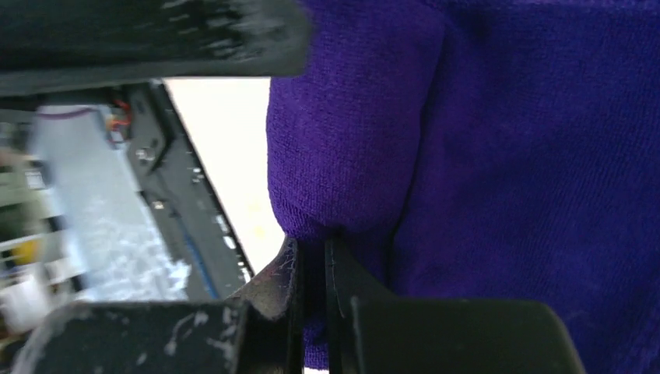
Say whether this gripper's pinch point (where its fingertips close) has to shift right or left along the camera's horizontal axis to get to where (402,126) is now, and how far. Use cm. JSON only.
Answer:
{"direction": "right", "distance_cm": 2.9}

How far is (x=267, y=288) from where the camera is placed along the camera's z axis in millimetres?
82

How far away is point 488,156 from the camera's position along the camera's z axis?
119mm

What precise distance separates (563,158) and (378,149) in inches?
2.31

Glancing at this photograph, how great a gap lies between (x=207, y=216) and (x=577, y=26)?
0.259 meters

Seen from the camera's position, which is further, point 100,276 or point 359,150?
point 100,276

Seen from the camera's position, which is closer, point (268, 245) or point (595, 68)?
point (595, 68)

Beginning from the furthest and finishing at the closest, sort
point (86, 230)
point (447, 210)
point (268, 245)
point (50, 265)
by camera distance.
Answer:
point (50, 265)
point (86, 230)
point (268, 245)
point (447, 210)

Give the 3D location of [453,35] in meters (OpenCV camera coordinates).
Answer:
(0.043, -0.054, 0.118)

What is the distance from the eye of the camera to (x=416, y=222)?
13.4 cm

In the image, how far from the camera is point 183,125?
0.893 feet

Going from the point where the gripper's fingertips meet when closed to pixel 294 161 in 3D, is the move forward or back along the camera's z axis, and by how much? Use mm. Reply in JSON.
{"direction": "back", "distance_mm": 29}

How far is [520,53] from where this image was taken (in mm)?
107

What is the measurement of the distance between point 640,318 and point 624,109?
2.48 inches

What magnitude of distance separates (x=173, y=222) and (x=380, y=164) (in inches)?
10.13

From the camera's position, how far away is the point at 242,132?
0.223 m

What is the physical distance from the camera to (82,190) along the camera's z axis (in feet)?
1.562

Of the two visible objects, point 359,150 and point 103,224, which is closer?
point 359,150

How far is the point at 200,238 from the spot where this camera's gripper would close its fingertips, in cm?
18.3

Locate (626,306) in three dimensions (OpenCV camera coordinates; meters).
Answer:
(0.092, 0.036, 0.103)

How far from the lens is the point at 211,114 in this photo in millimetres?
242

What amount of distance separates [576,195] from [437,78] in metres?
0.060

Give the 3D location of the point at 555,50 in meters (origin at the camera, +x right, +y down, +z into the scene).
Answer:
(0.068, -0.042, 0.101)

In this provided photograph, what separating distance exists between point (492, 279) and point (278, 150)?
9.3cm

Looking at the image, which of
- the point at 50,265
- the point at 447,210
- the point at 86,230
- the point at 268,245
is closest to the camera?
the point at 447,210

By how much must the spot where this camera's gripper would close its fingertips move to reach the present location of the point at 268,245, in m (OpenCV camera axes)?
(-0.039, 0.018, 0.086)

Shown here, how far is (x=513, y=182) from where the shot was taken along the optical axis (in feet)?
0.384
